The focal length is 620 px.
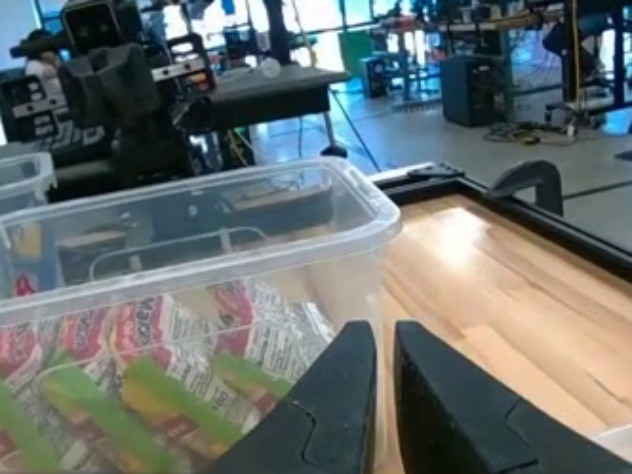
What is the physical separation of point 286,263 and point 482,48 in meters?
5.027

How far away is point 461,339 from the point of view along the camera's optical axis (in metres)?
0.468

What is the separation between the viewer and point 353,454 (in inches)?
2.46

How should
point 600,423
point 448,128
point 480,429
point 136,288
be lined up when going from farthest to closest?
point 448,128
point 600,423
point 136,288
point 480,429

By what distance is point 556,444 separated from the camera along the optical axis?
6.3cm

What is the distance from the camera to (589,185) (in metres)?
3.300

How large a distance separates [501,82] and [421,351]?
5.065 m

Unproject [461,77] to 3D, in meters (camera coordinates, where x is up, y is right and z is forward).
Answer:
(1.266, 1.156, 4.849)

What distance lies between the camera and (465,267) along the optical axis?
1.943ft

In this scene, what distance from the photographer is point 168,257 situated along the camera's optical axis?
454 millimetres

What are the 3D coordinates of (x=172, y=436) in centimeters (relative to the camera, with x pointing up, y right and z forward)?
(-10.5, -7.5, 32.4)

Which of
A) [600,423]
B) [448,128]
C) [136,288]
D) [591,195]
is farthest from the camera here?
[448,128]

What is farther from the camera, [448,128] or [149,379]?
[448,128]

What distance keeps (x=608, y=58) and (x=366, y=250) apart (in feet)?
16.514

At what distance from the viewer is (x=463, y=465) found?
2.79 inches

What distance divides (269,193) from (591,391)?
0.249m

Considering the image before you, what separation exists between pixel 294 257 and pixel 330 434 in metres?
0.218

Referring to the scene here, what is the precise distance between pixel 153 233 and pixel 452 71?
15.859 feet

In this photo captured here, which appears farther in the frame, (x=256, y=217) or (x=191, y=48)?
(x=191, y=48)

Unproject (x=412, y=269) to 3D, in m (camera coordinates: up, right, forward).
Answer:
(-0.032, 0.095, 0.607)

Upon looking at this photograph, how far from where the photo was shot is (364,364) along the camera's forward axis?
0.283ft

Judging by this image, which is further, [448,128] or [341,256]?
[448,128]

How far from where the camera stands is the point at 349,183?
1.230 feet
